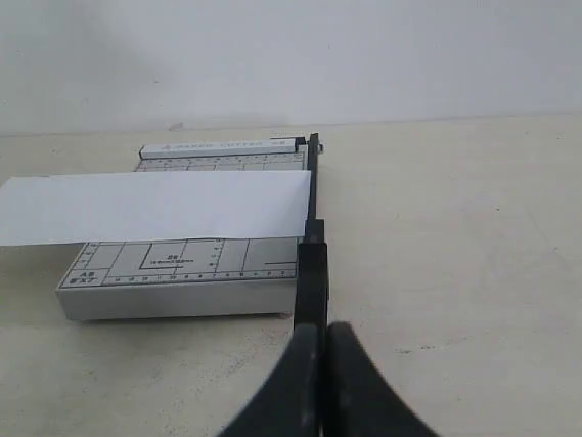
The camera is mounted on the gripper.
The arm's lateral step to align the jaws with the paper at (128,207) is 175 mm left.
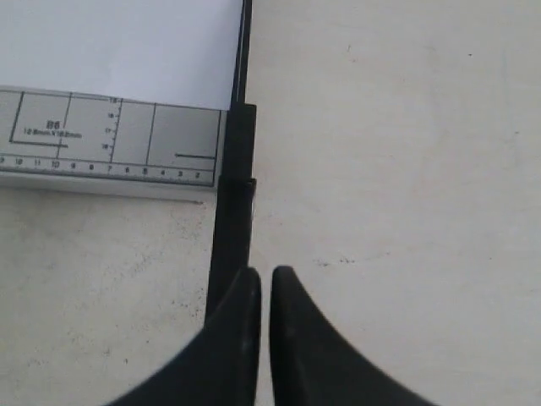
The arm's lateral step to align the jaws with the paper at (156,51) is 70 mm left.
